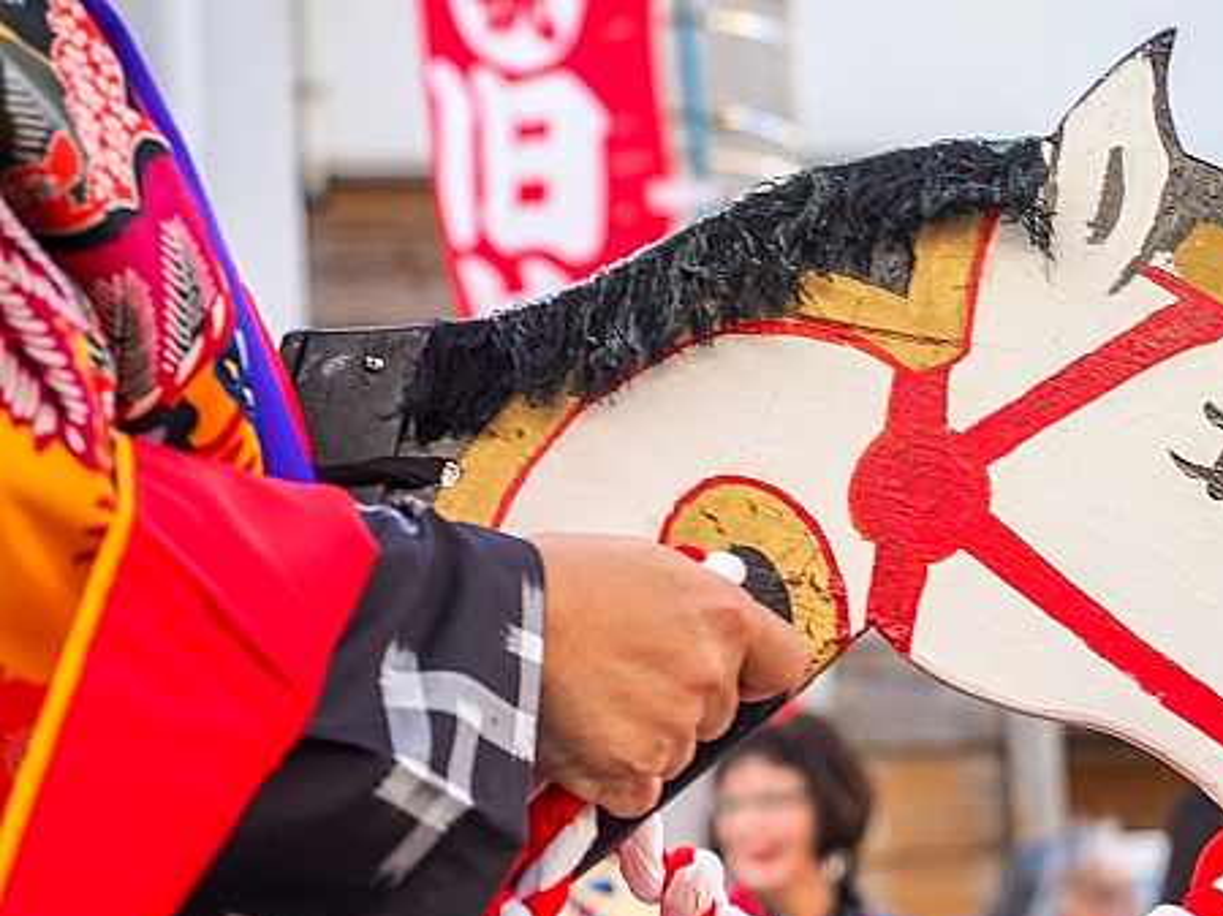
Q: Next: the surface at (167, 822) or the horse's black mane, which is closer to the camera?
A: the surface at (167, 822)
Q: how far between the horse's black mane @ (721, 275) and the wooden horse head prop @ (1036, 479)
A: roughly 124 millimetres
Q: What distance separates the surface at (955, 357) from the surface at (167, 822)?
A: roughly 341 millimetres
